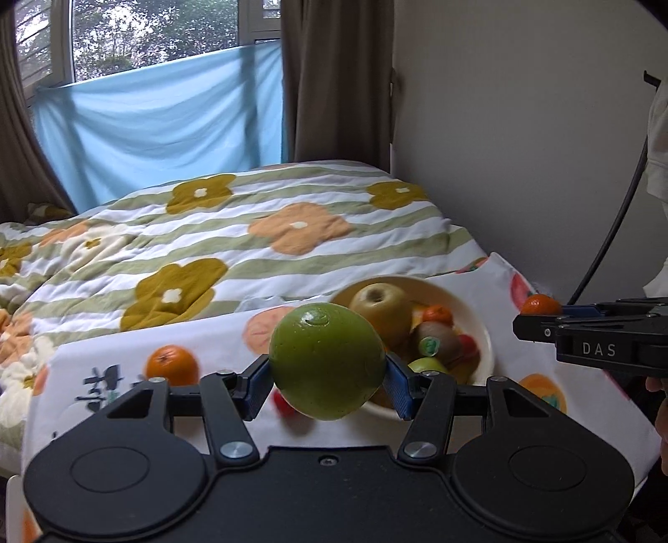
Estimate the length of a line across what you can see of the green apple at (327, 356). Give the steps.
Physical span: about 4.9 cm
Edge pixels: (279, 389), (372, 327)
Span in pixels = sqrt((372 - 279)^2 + (389 - 327)^2) = 112 px
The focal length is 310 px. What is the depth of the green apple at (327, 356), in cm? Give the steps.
Distance from the camera = focal length * physical span / span in pixels = 310 * 4.9 / 112 = 13.6 cm
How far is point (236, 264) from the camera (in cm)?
75.3
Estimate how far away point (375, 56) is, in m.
1.139
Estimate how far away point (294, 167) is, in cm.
120.4
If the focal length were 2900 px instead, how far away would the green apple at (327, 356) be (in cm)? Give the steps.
Distance from the camera = focal length * physical span / span in pixels = 2900 * 4.9 / 112 = 126.9 cm
